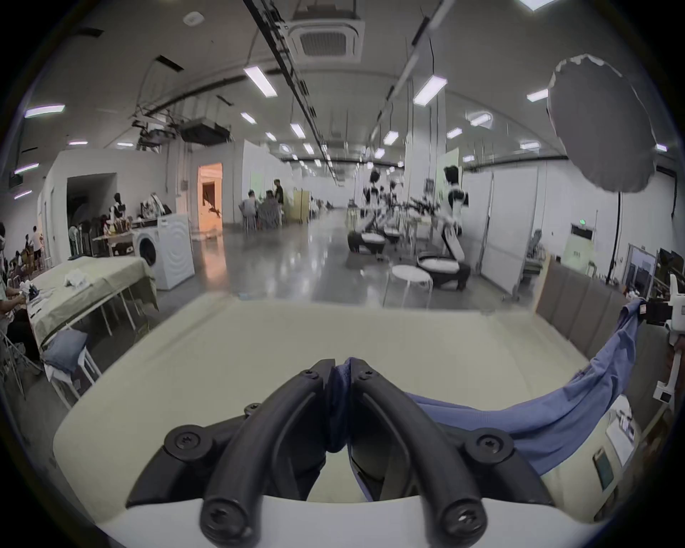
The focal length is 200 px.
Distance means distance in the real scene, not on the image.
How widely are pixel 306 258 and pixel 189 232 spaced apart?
1.92 meters

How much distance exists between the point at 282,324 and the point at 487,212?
359.1 cm

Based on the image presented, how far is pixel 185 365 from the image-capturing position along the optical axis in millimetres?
472

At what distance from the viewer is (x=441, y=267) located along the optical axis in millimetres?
2319

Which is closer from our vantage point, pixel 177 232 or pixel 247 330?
pixel 247 330

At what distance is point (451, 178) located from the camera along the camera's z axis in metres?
2.13

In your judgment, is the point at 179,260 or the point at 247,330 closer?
the point at 247,330

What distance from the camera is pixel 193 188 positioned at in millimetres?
5686

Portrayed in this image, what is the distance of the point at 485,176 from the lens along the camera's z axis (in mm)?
2690

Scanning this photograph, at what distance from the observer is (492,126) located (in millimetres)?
5029

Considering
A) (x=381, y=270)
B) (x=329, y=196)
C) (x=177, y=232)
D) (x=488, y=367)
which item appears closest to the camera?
(x=488, y=367)

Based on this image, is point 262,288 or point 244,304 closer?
point 244,304

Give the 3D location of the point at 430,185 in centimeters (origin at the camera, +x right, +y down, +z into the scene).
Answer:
(251.6, -257.6, 512.0)

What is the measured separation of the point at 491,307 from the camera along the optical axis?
2003mm

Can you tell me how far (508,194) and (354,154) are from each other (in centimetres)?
643.7

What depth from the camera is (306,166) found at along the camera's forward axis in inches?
273.98

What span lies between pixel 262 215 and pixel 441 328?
21.053ft

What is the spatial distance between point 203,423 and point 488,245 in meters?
3.81

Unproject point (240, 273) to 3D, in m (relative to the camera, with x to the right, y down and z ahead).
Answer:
(-1.462, -0.026, 2.663)

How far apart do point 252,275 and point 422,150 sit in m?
5.69

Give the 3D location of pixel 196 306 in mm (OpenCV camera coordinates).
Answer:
(-704, 151, 805)

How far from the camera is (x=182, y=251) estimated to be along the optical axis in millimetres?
2001

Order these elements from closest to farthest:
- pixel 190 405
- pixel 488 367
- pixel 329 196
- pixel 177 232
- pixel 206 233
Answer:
pixel 190 405 < pixel 488 367 < pixel 177 232 < pixel 206 233 < pixel 329 196
